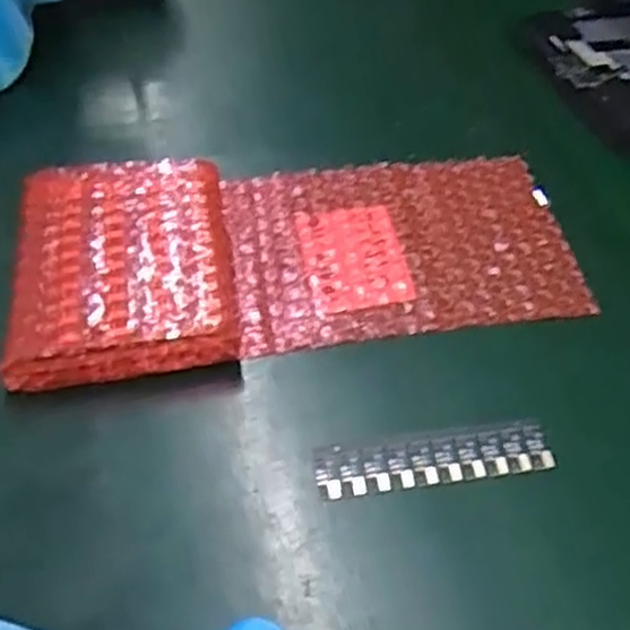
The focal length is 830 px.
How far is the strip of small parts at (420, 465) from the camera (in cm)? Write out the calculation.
Endpoints: (313, 476), (547, 442)
Real size ≈ 10.0 cm
Size in the image = √((547 − 313)² + (476 − 442)²) = 236 px
Distance = focal length × real size ÷ size in the image = 830 × 10.0 ÷ 236 = 35.2 cm
